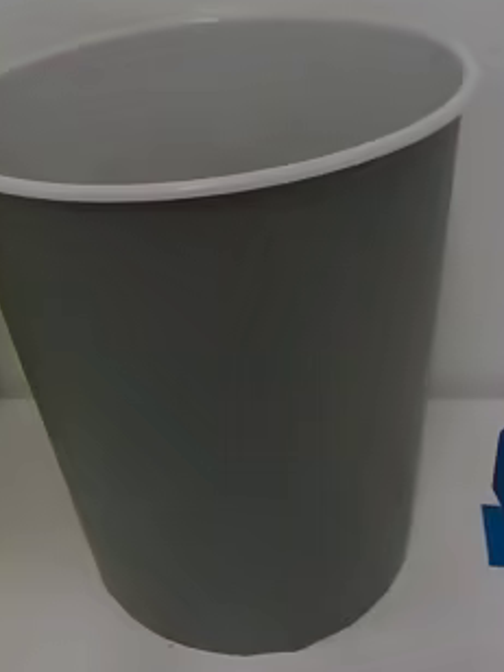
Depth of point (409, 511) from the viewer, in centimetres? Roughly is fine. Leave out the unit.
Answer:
40
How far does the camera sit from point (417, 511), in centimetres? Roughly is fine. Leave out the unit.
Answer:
45
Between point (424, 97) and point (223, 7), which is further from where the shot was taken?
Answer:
point (223, 7)
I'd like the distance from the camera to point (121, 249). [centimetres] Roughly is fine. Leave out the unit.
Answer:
26
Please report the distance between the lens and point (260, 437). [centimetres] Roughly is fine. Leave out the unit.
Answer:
31
